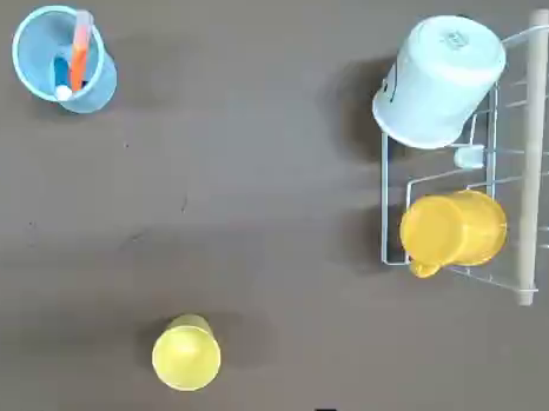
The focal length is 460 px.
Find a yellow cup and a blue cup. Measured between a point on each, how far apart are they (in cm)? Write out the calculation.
Yellow cup: at (458, 227), depth ≈ 40.2 cm
Blue cup: at (45, 33), depth ≈ 47.3 cm
Gap in the image plane ≈ 44.4 cm
Depth gap = 47.3 - 40.2 = 7.1 cm
Straight-line distance = sqrt(gap in the image plane^2 + depth gap^2) = sqrt(44.4^2 + 7.1^2) = 45.0 cm
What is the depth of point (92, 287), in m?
0.582
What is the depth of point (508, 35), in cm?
53.4
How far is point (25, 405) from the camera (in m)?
0.606
